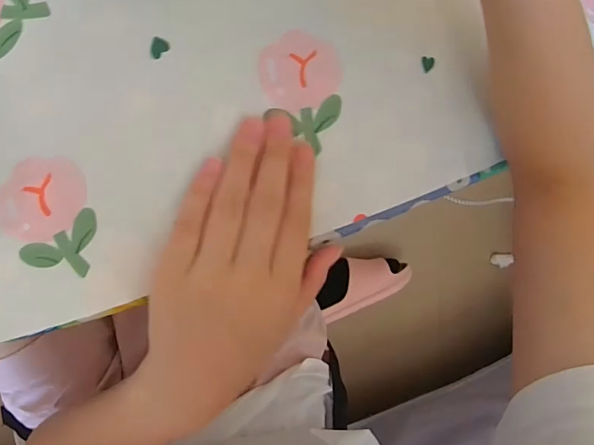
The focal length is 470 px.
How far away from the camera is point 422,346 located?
3.725ft

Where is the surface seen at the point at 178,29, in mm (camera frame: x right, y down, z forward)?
(-55, -95, 210)

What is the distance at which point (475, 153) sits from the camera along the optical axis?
0.285 metres

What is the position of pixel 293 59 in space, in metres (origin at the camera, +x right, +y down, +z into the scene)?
(0.001, -0.084, 0.233)

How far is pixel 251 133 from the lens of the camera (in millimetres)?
230

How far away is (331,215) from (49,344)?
0.288 m

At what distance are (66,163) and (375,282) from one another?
0.653 m

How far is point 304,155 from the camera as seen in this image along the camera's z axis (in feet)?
0.789

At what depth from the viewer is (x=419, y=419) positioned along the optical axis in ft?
2.368

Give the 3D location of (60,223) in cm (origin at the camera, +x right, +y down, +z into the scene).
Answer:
(-11.4, 0.2, 20.8)

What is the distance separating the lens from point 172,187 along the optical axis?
0.746 ft

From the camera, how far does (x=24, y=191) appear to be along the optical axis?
198mm

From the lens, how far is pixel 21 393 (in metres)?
0.366

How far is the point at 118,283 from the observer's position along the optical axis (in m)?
0.227
